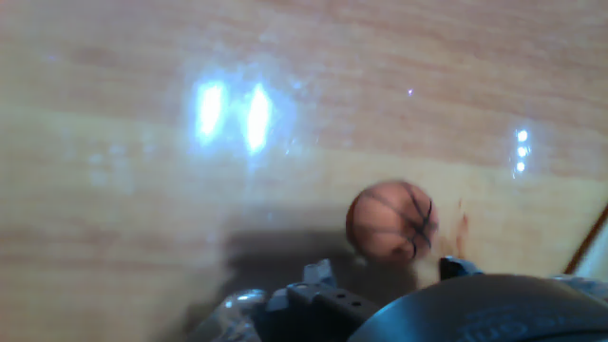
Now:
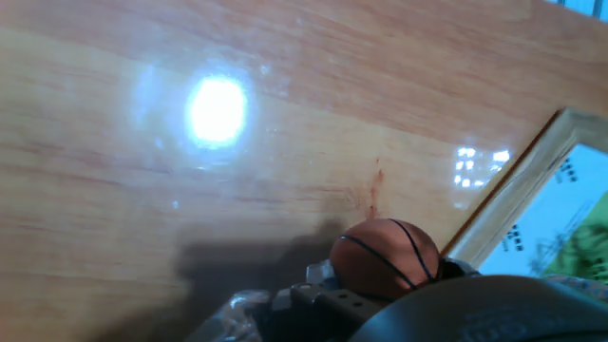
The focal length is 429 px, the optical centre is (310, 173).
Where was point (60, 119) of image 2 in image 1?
[113, 202]
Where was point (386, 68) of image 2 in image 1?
[459, 99]
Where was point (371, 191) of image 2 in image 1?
[457, 240]
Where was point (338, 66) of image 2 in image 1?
[405, 104]
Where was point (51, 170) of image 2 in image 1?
[110, 259]
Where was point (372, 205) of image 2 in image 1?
[459, 255]
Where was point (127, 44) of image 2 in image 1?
[176, 112]
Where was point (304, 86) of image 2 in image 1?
[369, 132]
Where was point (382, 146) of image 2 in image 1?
[463, 187]
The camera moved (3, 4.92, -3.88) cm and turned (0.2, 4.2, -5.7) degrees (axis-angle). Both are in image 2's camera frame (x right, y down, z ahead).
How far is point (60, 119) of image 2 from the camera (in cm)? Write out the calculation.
Same point in image 1: (113, 202)
Lens distortion: small
Without the rotation = (113, 202) rotated by (-0.2, -4.2, 5.7) degrees = (71, 183)
Shift in y = 183 - 119 = 64 px
Pixels from centre = 183 - 173 = 10 px
Depth = (focal length · move down - pixels from centre · move ahead) / shift = (429 · 4.92 - 10 · (-3.88)) / 64 = (2110.68 - (-38.8)) / 64 = 2149.48 / 64 = 33.6 cm
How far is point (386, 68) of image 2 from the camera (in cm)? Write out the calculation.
Same point in image 1: (459, 99)
Lens distortion: small
Without the rotation = (459, 99) rotated by (-0.2, -4.2, 5.7) degrees = (431, 115)
Shift in y = 115 - 68 = 47 px
Pixels from centre = 115 - 173 = -58 px
Depth = (focal length · move down - pixels from centre · move ahead) / shift = (429 · 4.92 - (-58) · (-3.88)) / 47 = (2110.68 - 225.04) / 47 = 1885.64 / 47 = 40.1 cm
